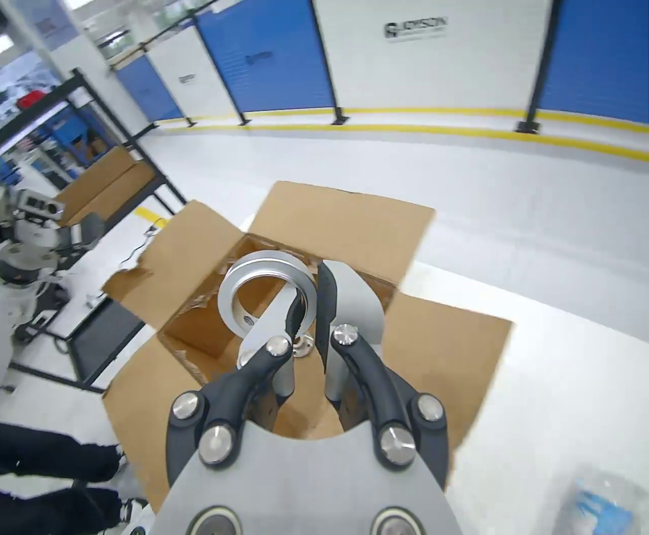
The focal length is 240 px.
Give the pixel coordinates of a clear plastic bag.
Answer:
(604, 501)

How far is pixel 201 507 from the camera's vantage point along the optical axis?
0.047m

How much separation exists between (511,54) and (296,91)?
1.668 meters

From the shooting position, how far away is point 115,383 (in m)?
0.357

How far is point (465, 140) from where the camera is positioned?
1621 millimetres

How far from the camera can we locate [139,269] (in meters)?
0.408

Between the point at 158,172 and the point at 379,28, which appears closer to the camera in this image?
the point at 158,172

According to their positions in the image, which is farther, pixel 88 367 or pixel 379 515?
pixel 88 367

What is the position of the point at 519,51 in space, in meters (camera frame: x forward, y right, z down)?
(1.281, 1.187, -1.284)

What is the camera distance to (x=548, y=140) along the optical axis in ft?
4.558

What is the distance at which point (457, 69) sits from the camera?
1548 mm

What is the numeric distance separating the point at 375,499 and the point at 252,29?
2.812 metres

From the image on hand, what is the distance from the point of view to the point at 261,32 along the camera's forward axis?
6.216ft

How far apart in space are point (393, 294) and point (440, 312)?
0.057 meters

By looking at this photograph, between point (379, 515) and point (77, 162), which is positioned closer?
point (379, 515)

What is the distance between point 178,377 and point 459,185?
1607 mm

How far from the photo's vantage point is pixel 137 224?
212.3 centimetres

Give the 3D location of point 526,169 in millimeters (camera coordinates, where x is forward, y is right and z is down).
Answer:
(1323, 1187, -563)
